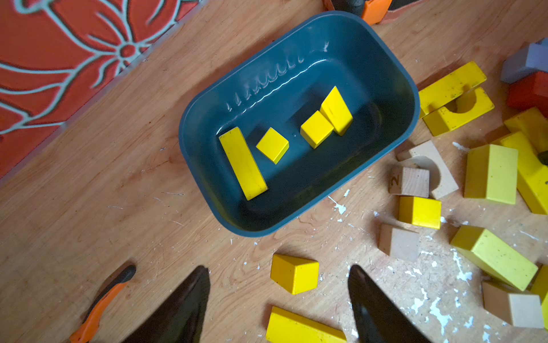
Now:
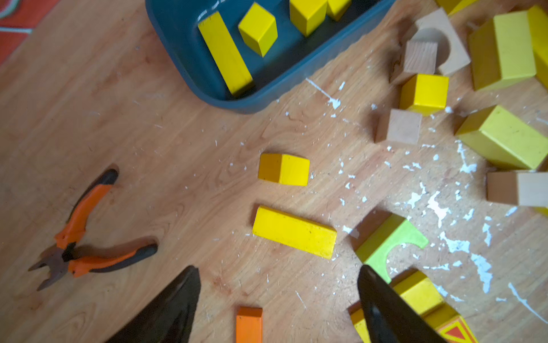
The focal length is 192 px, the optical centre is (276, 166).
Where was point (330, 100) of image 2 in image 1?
[337, 206]
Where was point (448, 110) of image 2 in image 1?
[442, 220]
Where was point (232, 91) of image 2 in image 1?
[248, 198]
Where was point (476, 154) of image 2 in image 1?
[471, 262]
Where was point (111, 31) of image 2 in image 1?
[138, 132]
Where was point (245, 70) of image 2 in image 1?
[260, 179]
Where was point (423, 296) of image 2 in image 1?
out of view
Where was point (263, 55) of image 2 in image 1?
[276, 163]
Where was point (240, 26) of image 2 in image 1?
[257, 146]
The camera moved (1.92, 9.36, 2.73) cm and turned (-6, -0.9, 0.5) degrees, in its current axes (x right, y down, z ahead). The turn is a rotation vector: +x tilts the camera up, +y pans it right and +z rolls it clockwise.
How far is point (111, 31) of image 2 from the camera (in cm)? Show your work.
In image 1: (138, 132)
Lens distortion: small, but non-square pixels can throw off triangulation
Depth by eye ≈ 25.7 cm
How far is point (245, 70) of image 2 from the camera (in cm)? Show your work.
In image 1: (260, 179)
Lens distortion: small, but non-square pixels can throw off triangulation
Depth by eye ≈ 22.0 cm
